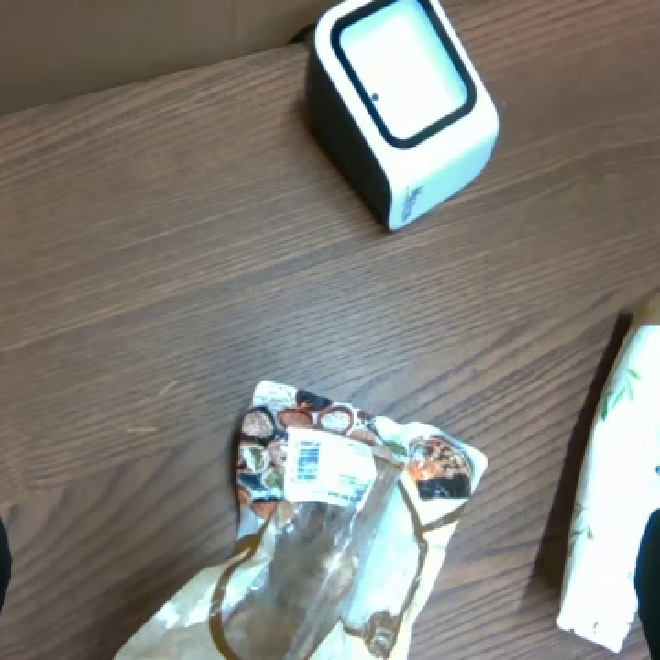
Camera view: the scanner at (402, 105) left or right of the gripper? right
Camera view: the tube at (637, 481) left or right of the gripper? right
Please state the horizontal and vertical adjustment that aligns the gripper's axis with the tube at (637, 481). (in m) 0.179 m right; 0.146 m down
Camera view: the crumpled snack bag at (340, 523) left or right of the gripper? right
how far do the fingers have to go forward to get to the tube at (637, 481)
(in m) approximately 0.188 m
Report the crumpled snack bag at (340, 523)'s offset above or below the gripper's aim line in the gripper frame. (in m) 0.158 m down
